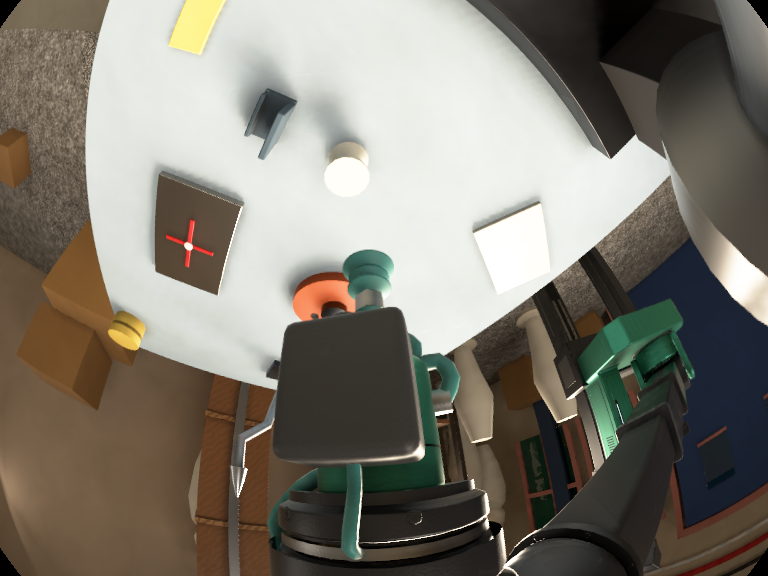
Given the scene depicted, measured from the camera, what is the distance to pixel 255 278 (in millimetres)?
457

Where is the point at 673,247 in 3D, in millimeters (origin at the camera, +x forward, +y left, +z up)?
(1552, -2653, 371)

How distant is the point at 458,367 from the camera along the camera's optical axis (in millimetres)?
2136

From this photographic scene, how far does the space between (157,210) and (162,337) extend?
0.465 metres

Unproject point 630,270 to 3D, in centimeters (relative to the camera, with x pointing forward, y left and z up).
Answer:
(175.0, -212.9, 15.1)

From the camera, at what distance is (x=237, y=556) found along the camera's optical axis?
2.786 ft

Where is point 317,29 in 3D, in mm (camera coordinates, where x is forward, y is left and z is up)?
(191, 67, 262)

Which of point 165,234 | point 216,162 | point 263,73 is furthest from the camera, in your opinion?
point 165,234

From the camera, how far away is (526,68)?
22.4 centimetres

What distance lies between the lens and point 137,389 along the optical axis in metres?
1.476

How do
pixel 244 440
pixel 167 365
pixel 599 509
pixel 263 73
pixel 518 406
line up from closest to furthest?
pixel 599 509, pixel 263 73, pixel 244 440, pixel 167 365, pixel 518 406

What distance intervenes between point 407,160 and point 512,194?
0.543ft

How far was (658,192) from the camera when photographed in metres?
1.150

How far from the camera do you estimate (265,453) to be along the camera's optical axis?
1.392 metres

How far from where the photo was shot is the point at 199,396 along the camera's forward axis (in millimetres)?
1799

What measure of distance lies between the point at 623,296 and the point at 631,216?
944 millimetres

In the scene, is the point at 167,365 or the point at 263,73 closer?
the point at 263,73

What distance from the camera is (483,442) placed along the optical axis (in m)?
3.036

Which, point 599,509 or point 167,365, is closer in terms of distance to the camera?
point 599,509

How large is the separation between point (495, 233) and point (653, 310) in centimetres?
64.5

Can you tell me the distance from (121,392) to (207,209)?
225.3cm

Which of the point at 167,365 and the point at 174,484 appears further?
the point at 167,365

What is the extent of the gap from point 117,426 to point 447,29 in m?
2.619
